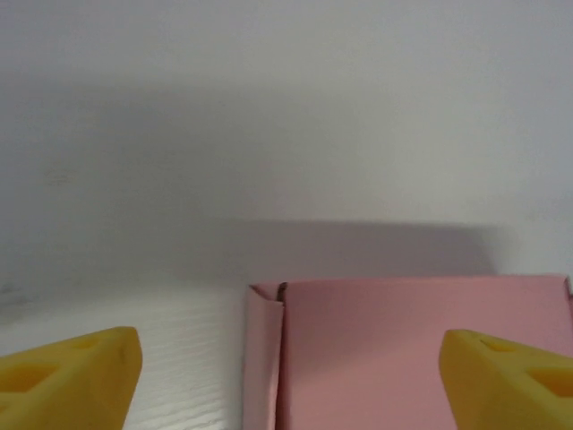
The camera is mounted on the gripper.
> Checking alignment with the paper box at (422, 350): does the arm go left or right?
Right.
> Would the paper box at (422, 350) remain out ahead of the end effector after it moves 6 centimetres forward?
No.
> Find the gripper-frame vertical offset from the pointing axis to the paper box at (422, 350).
Down: 3.1 centimetres.
